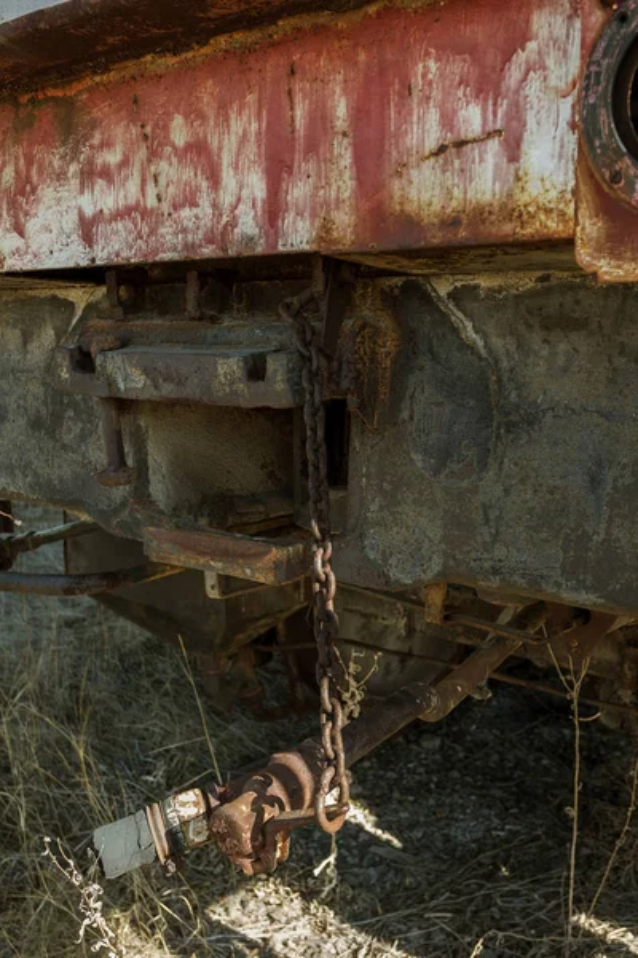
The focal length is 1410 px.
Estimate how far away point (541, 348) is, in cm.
192.7
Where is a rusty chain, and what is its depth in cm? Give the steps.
Pixel: (322, 562)
Edge pixels: (308, 289), (337, 831)
Size in the image = √((337 − 308)² + (831 − 289)²) = 543 px
Actual size ≈ 74.0 cm
Distance = focal length × actual size / size in the image = 1410 × 74.0 / 543 = 192.2 cm
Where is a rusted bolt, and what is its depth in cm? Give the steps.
Pixel: (114, 447)
Edge pixels: (109, 399), (118, 484)
Size in the image = √((118 − 109)² + (484 − 399)²) = 85 px
Actual size ≈ 14.1 cm
Distance = focal length × actual size / size in the image = 1410 × 14.1 / 85 = 233.9 cm
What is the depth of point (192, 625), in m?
3.093
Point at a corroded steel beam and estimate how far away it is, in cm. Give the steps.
Pixel: (232, 554)
Edge pixels: (144, 543), (308, 564)
Size in the image = √((308 − 144)² + (564 − 543)²) = 165 px
Actual size ≈ 25.0 cm
Distance = focal length × actual size / size in the image = 1410 × 25.0 / 165 = 213.6 cm
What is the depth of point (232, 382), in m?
2.060
